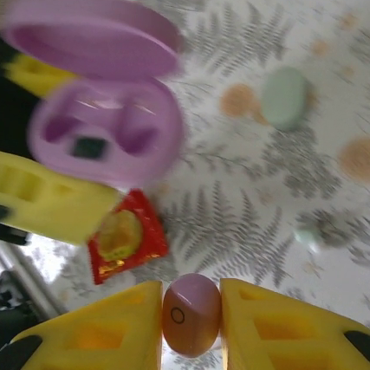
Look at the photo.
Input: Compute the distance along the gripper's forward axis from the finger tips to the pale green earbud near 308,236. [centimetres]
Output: 16.2 cm
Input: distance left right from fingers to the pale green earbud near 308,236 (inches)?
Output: right by 4.0 in
